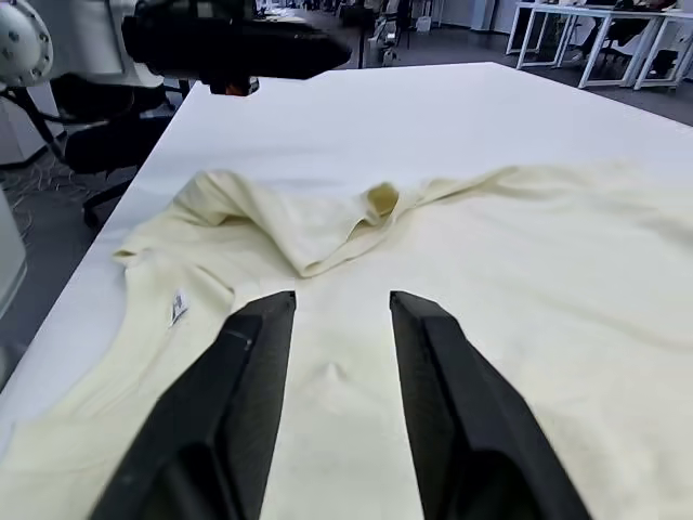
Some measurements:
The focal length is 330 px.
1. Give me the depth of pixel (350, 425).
About 15.3 cm
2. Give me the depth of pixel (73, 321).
About 20.8 cm
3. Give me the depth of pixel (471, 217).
About 28.7 cm
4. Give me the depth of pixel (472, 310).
About 21.3 cm
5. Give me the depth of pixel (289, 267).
About 23.8 cm
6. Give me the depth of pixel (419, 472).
About 7.5 cm
